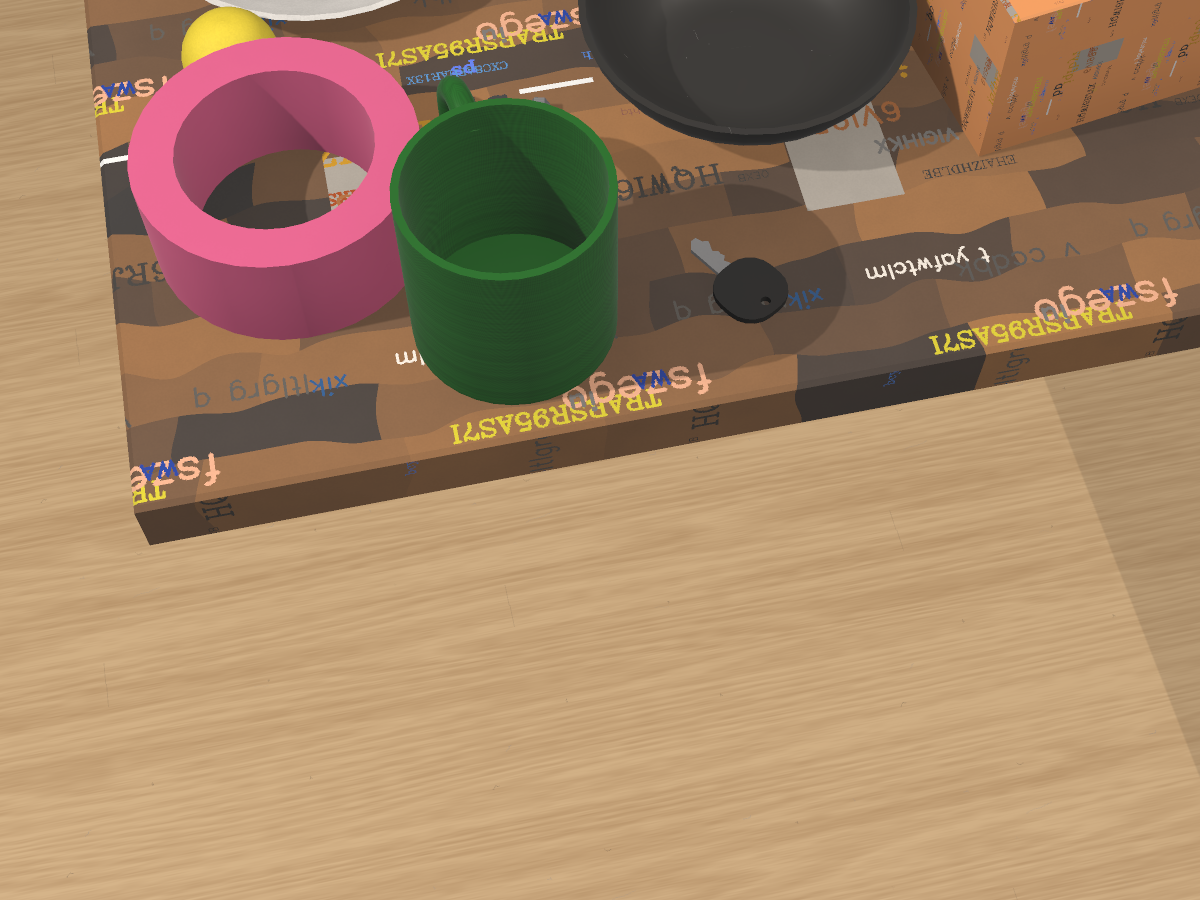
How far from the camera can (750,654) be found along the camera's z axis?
63.89 inches

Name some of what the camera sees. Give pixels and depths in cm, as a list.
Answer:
- mug [507,219]: 71.9 cm

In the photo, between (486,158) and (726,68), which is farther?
(726,68)

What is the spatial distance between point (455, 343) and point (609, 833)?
952 millimetres

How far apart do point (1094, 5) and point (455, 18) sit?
0.876ft

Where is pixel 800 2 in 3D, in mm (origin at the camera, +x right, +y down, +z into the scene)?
(86, -191, 785)

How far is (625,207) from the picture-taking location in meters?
0.74

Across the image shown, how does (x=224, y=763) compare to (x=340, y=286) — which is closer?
(x=340, y=286)

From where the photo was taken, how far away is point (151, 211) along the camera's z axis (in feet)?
2.23

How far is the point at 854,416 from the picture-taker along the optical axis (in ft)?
5.72

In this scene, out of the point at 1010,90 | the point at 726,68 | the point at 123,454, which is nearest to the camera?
the point at 1010,90

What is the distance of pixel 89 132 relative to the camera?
191.9 cm

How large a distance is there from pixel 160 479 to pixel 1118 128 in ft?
1.34

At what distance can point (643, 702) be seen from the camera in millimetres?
1601

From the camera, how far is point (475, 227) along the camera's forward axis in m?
0.72

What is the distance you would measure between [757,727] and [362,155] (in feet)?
3.12

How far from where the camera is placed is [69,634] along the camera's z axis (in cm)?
163.7

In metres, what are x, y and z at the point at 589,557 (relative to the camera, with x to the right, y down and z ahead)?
(-0.010, 0.098, 1.671)
